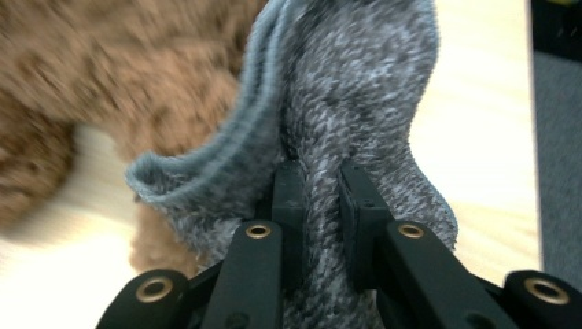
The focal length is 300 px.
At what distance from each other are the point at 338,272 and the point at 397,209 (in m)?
0.040

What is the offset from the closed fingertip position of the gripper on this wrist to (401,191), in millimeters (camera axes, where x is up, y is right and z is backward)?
(-4, 35, -4)

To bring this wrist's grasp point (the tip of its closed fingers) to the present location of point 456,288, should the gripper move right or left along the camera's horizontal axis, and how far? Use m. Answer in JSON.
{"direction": "right", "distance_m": 0.021}

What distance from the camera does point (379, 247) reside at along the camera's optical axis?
0.248ft

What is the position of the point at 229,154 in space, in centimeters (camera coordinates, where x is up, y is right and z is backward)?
(0.3, -1.8, -9.0)

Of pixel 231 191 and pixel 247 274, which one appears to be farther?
pixel 231 191

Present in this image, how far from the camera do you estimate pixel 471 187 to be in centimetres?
17.6

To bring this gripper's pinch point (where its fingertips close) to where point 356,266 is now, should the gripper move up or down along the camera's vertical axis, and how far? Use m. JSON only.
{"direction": "down", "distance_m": 0.021}

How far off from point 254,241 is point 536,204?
0.184 metres

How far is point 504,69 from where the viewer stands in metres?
0.213

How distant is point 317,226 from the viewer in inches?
3.57

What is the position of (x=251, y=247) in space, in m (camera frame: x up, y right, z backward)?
(-0.019, -0.009, -0.067)

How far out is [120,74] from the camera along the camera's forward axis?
0.527 feet

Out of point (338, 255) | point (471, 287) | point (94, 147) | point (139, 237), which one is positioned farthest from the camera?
point (94, 147)

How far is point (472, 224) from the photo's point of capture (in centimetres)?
16.7

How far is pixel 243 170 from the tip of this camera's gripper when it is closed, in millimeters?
30

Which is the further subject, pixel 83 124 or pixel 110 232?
pixel 83 124

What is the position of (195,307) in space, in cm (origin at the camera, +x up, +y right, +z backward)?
(-3.1, -2.1, -6.4)

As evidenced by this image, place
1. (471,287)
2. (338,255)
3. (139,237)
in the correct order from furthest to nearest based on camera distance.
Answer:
(139,237)
(338,255)
(471,287)

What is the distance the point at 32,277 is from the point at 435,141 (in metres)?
0.232

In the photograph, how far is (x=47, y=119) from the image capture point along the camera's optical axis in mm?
162

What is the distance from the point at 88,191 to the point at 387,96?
0.527 ft

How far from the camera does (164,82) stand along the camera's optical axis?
0.507 ft

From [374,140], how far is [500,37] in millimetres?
195

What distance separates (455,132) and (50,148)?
23.7cm

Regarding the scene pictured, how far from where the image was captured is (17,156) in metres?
0.151

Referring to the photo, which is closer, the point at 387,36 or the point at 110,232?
the point at 387,36
